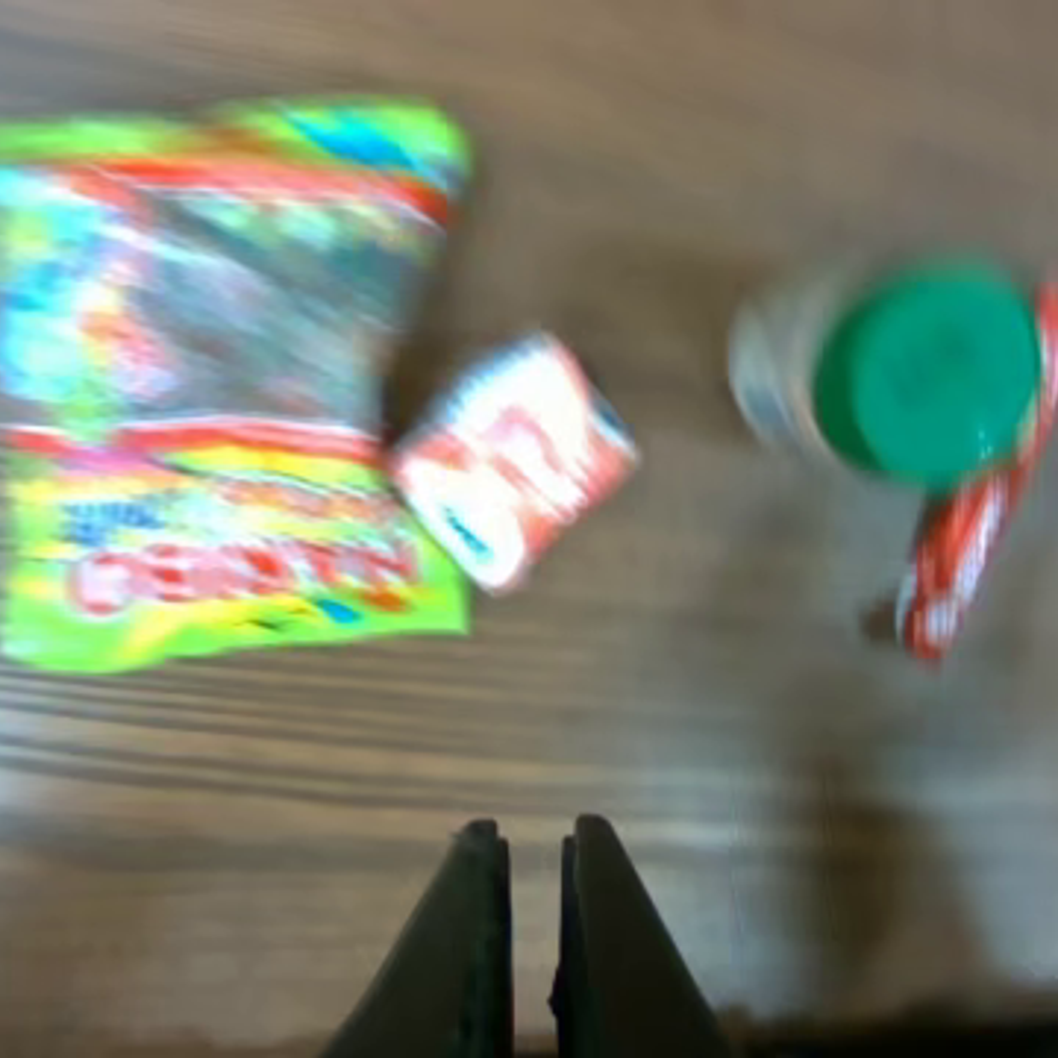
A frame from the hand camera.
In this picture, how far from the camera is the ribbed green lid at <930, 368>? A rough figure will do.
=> 283 mm
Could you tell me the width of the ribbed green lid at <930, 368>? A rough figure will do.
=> 70 mm
